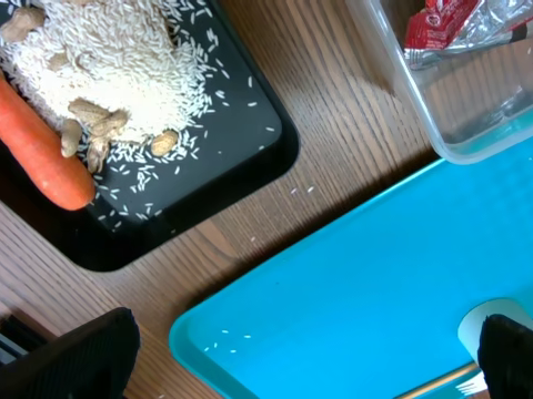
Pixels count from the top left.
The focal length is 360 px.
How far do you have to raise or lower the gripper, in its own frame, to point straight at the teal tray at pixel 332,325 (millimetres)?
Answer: It's 203 millimetres down.
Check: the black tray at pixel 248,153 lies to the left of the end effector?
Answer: yep
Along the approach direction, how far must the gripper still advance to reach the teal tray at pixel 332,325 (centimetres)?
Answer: 20.2 centimetres or so.
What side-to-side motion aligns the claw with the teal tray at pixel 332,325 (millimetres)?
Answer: Best guess: 23 millimetres to the right.
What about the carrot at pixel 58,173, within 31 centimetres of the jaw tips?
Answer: yep
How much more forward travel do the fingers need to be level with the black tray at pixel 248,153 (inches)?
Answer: Estimated 7.5 inches.
